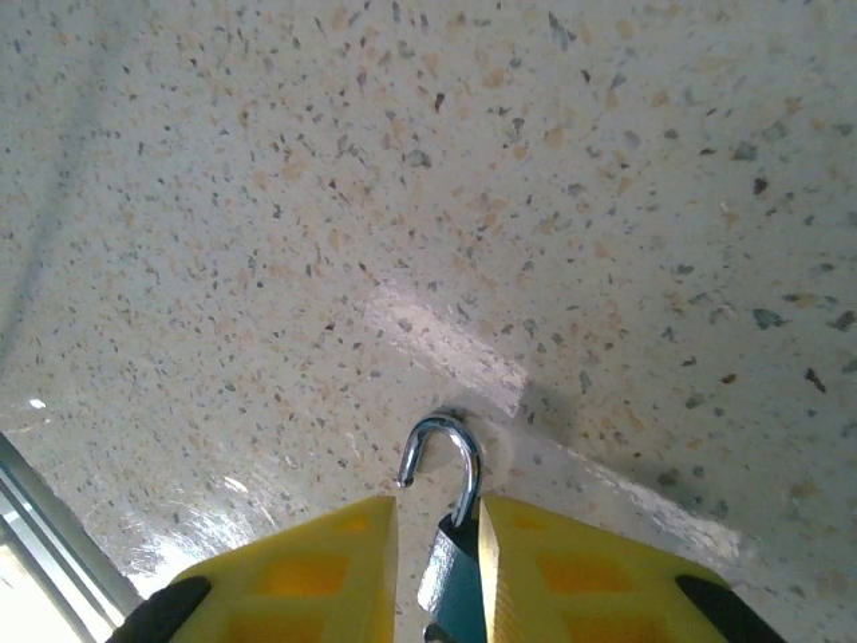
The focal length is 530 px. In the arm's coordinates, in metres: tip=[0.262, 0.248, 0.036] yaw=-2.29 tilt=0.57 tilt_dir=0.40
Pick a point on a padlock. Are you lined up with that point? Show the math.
Padlock: pixel (450, 586)
Going straight down, the gripper lands at: (499, 458)
Error right in the picture ~ -0.007 m
Error up in the picture ~ -0.029 m
Picture right, in the arm's axes = (cos(yaw), sin(yaw)) = (cos(-2.29), sin(-2.29)) = (-0.659, -0.752)
Picture up, in the arm's axes = (-sin(yaw), cos(yaw)) = (0.752, -0.659)
Move = error right * picture right + error up * picture up = -0.007 * (-0.659, -0.752) + (-0.029) * (0.752, -0.659) = (-0.017, 0.024) m
New position = tip + move = (0.262, 0.248) + (-0.017, 0.024) = (0.245, 0.272) m
Length of the move = sqrt((-0.017)**2 + 0.024**2) = 0.029 m
Lined up (within 0.02 m)? 0.029 >= 0.02, so no
